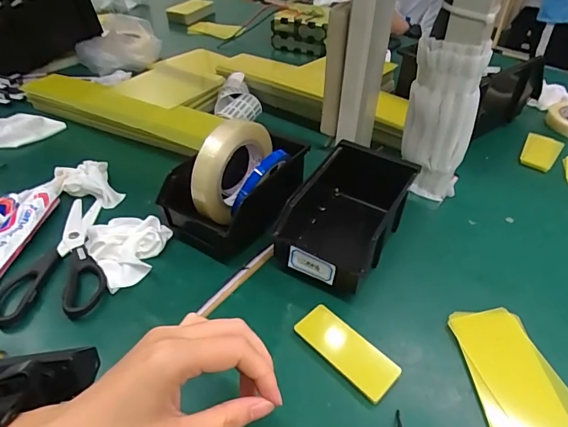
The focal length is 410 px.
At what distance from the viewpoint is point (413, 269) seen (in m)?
0.459

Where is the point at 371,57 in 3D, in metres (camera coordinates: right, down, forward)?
(0.105, -0.187, 0.487)

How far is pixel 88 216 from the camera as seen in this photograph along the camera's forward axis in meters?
0.519

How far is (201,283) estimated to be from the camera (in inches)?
17.22

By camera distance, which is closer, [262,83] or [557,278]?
[557,278]

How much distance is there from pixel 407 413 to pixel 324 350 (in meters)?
0.084

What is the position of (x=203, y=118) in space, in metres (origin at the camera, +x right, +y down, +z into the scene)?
(-0.122, -0.145, 0.633)

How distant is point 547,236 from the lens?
19.41 inches

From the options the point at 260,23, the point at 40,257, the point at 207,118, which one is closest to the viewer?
the point at 40,257

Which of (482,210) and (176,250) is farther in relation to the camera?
(482,210)

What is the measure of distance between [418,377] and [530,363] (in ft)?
0.344

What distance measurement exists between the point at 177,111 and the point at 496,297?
20.24 inches

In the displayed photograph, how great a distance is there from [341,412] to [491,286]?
0.725ft

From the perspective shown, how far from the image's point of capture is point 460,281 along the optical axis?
0.448 metres

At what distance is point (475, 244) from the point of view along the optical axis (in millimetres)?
490

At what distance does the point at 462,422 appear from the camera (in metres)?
0.335

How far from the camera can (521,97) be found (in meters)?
0.694

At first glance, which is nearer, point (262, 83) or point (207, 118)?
point (207, 118)

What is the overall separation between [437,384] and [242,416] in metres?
0.194

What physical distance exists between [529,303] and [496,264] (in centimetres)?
5.4

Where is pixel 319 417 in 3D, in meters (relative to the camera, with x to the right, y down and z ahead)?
(0.029, 0.165, 0.337)

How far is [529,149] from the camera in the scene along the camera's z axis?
624mm

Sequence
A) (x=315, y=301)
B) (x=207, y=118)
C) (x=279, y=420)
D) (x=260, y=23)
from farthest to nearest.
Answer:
(x=260, y=23) → (x=207, y=118) → (x=315, y=301) → (x=279, y=420)
